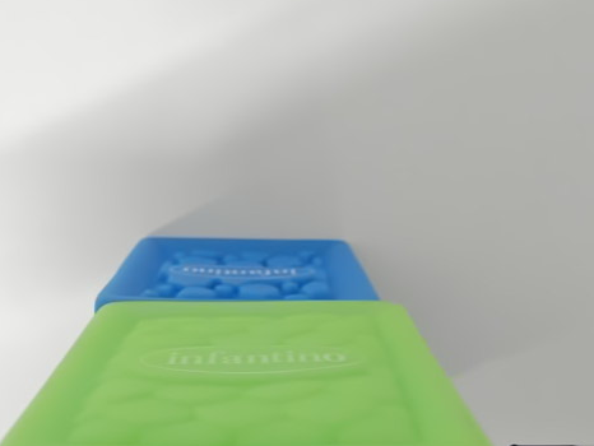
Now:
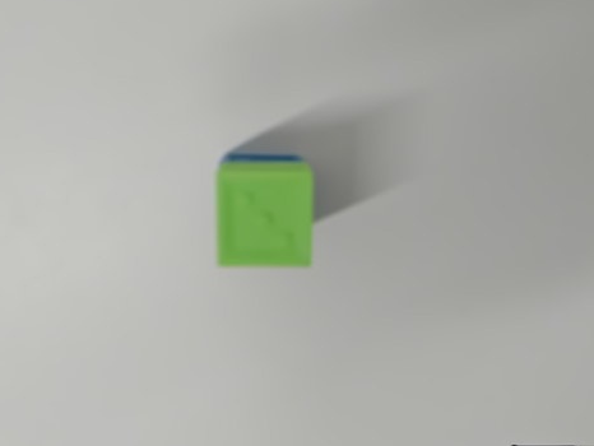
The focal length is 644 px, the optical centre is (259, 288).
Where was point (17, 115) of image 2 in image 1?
out of view
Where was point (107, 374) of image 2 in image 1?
out of view
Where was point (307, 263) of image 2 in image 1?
out of view
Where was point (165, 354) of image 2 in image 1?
out of view
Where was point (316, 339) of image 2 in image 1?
out of view
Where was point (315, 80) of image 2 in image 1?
[395, 31]
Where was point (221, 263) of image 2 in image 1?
out of view
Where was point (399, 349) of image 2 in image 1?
out of view
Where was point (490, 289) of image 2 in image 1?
out of view
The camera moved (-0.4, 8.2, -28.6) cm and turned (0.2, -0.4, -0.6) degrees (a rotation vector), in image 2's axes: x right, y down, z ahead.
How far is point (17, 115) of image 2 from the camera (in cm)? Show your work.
In image 1: out of view, so can't triangulate
Estimated depth ≈ 44.6 cm
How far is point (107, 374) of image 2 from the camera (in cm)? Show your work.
In image 1: out of view, so can't triangulate
Estimated depth ≈ 50.0 cm
